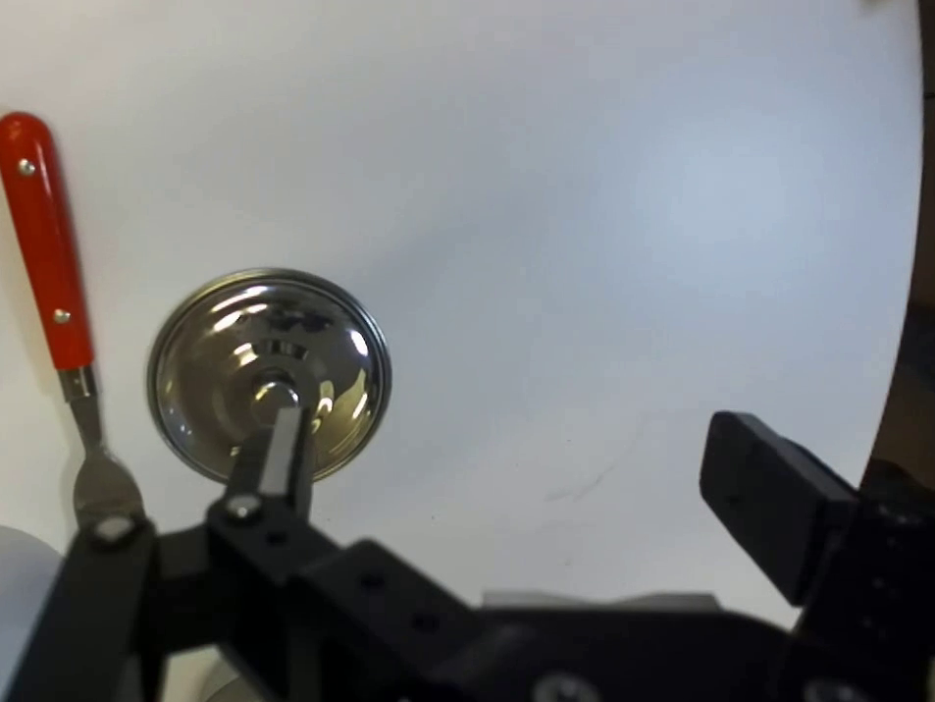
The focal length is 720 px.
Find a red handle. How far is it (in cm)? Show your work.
Location: (30, 173)
Edge pixels: (15, 113), (80, 367)
Apparent span = √((80 - 15)² + (367 - 113)²) = 262 px
Actual span ≈ 8.6 cm
Distance from the camera = focal length · actual span / apparent span = 720 · 8.6 / 262 = 23.6 cm
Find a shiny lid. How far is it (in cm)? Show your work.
Location: (271, 345)
Edge pixels: (147, 377), (389, 372)
Apparent span = √((389 - 147)² + (377 - 372)²) = 242 px
Actual span ≈ 9.1 cm
Distance from the camera = focal length · actual span / apparent span = 720 · 9.1 / 242 = 27.1 cm
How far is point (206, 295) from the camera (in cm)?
26.0
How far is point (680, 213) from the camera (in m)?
0.281
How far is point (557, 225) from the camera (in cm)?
27.6
